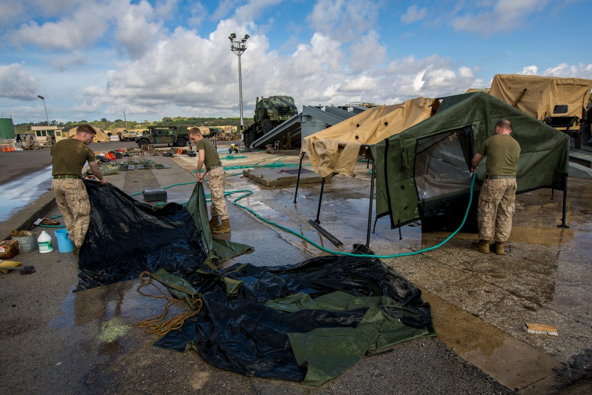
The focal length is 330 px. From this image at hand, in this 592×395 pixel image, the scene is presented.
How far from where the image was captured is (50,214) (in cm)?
711

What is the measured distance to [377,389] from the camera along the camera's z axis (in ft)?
7.26

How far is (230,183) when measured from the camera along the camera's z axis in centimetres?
1065

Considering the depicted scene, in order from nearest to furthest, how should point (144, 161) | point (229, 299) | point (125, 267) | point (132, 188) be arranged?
1. point (229, 299)
2. point (125, 267)
3. point (132, 188)
4. point (144, 161)

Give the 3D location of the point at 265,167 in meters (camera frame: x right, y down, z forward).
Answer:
(-1.25, -1.24, 13.60)

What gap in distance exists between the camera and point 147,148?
26375 millimetres

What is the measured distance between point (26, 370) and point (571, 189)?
443 inches

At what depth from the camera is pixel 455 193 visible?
5.06 meters

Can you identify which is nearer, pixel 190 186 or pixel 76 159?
pixel 76 159

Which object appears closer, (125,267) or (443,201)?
(125,267)

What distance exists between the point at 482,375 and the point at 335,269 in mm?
1738

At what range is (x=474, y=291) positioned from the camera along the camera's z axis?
3.51 metres

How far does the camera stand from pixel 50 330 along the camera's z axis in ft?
9.62

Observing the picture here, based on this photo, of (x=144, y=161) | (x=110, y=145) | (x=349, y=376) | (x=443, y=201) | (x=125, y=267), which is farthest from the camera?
(x=110, y=145)

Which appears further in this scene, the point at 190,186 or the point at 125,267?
the point at 190,186

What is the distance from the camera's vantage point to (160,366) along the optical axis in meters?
2.46

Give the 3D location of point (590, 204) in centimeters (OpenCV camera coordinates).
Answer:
(634, 14, 712)

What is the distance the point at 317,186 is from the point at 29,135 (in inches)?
1677

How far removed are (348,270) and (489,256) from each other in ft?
6.99

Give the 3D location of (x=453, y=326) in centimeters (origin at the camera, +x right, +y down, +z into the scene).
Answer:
(137, 113, 288)

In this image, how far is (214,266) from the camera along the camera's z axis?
4043mm

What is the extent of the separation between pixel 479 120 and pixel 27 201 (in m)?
9.87

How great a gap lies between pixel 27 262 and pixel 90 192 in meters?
1.19
